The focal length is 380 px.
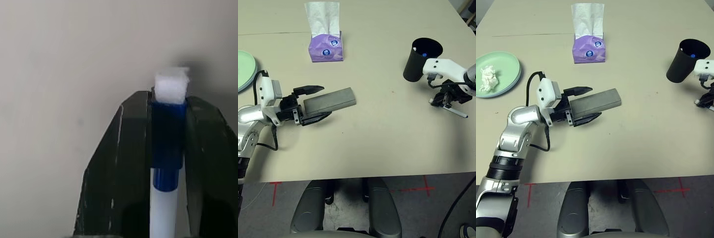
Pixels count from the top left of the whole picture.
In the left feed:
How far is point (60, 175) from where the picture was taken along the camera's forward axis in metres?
0.16

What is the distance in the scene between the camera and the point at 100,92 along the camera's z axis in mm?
145

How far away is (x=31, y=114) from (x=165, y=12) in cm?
6.5

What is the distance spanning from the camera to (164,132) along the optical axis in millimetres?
126

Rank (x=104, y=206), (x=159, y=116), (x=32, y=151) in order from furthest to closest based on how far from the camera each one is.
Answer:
(x=32, y=151), (x=159, y=116), (x=104, y=206)

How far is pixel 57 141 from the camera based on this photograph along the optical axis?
0.505ft

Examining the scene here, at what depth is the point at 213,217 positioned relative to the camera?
3.47 inches

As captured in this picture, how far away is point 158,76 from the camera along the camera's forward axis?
122 millimetres

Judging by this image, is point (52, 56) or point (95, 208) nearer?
point (95, 208)

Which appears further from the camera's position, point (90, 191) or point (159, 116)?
point (159, 116)

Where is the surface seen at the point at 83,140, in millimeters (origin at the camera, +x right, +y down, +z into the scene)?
(-14, 8, 153)

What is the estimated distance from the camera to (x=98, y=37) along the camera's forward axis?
136 millimetres

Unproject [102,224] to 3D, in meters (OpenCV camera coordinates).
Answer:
(-0.003, 0.021, 0.081)

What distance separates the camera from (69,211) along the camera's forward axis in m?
0.17

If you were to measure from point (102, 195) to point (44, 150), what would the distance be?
0.07 metres
